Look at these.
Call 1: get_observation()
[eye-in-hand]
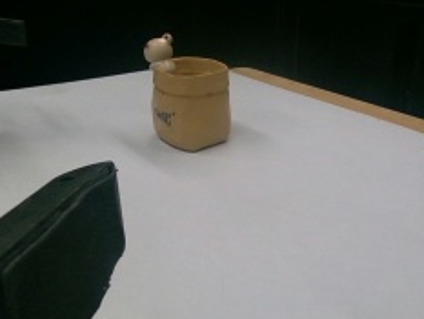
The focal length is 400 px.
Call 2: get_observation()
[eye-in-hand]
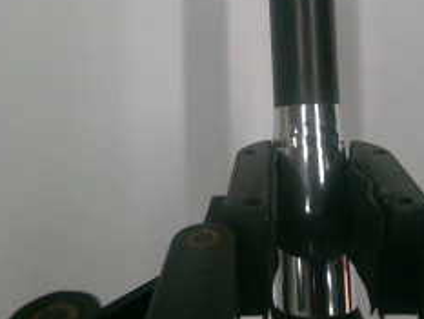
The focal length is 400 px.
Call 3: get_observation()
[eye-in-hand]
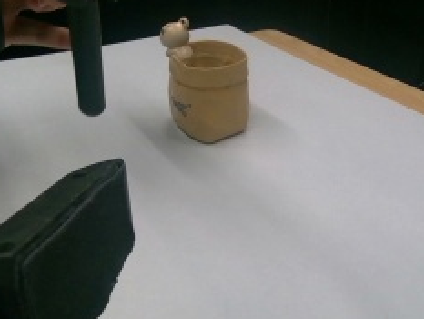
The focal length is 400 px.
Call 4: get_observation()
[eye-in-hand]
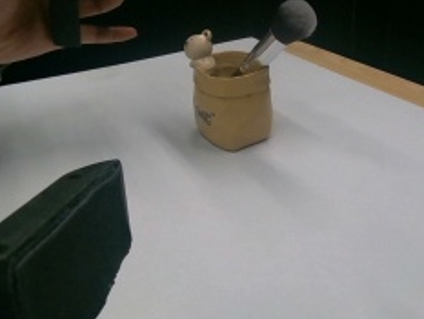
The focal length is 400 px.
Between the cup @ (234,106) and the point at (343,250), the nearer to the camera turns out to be the point at (343,250).
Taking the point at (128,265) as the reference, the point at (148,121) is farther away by 183 mm.
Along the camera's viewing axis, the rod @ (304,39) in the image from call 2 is 81 mm out.
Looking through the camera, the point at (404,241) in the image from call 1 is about 258 mm away.
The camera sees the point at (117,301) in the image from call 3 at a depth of 247 mm.
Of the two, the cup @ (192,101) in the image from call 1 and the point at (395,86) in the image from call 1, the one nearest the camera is the cup @ (192,101) in the image from call 1.
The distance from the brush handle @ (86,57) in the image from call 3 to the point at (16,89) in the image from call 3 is 295 mm.
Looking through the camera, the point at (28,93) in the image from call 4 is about 558 mm away.
